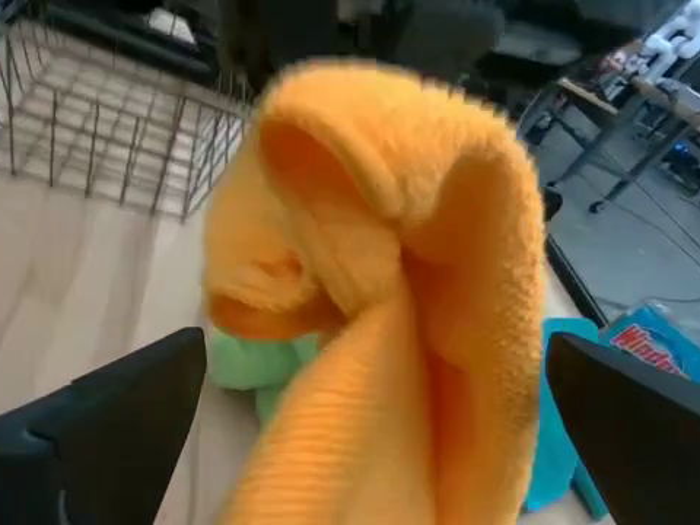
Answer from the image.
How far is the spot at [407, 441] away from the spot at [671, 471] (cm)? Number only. 4.1
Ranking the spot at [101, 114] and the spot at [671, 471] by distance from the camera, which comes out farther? spot at [101, 114]
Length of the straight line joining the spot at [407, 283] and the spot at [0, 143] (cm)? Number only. 40.8
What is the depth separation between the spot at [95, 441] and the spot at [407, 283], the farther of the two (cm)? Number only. 2.3
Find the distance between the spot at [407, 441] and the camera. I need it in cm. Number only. 8.6
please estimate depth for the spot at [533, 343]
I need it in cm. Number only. 8.7
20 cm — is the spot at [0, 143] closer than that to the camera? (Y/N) N.
